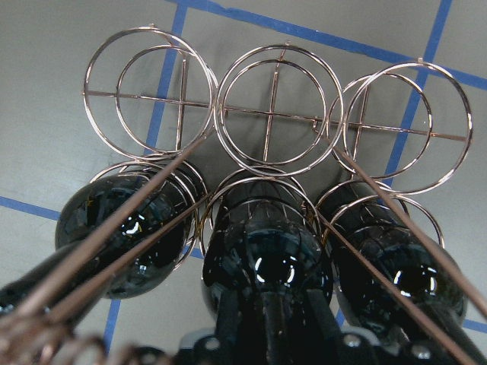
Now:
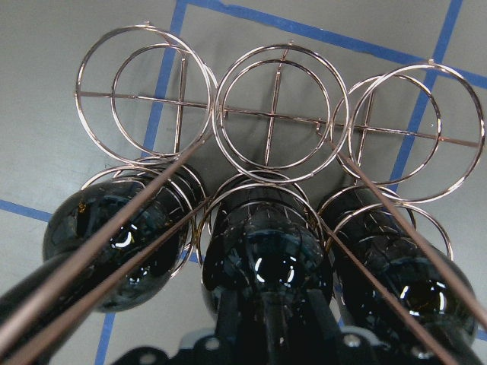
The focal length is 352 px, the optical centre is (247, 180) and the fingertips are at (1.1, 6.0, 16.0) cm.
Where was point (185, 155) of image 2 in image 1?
[187, 150]
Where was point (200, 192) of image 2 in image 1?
[202, 188]
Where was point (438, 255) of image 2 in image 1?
[430, 242]
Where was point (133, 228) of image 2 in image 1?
[140, 218]
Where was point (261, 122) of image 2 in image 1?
[260, 121]
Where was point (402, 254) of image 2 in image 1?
[396, 241]
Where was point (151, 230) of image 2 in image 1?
[157, 220]
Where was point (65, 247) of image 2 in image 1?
[77, 235]
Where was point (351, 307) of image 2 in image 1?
[348, 295]
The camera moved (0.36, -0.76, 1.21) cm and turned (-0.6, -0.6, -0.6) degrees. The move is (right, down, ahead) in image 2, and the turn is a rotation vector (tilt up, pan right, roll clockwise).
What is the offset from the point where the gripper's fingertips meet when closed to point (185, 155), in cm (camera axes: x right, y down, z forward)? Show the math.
Match in image 1: (187, 150)
Lens distortion: small
With the camera's turn undone = (187, 150) rotated by (0.6, 0.6, 0.6) degrees = (191, 146)
Disparity in y = 146 - 155 = -9 px, too small to triangulate
Depth by eye ≈ 25.3 cm
Right of the camera = (x - centre x) × depth / focal length = (185 - 247) × 25.3 / 352 = -4.5 cm
Down from the camera = (y - centre y) × depth / focal length = (155 - 180) × 25.3 / 352 = -1.8 cm
Offset = (right, down, depth) - fingertips = (-4.5, -1.8, 25.3) - (1.1, 6.0, 16.0) = (-5.6, -7.8, 9.3) cm
Would the fingertips close on that exact spot? no
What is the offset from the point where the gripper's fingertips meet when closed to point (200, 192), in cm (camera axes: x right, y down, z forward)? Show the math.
Match in image 1: (202, 188)
Lens distortion: small
With the camera's turn undone = (202, 188) rotated by (0.6, 0.6, 0.6) degrees = (206, 184)
Disparity in y = 184 - 192 = -8 px, too small to triangulate
Depth by eye ≈ 32.0 cm
Right of the camera = (x - centre x) × depth / focal length = (200 - 247) × 32.0 / 352 = -4.3 cm
Down from the camera = (y - centre y) × depth / focal length = (192 - 180) × 32.0 / 352 = 1.1 cm
Offset = (right, down, depth) - fingertips = (-4.3, 1.1, 32.0) - (1.1, 6.0, 16.0) = (-5.4, -4.9, 16.0) cm
Would the fingertips close on that exact spot? no
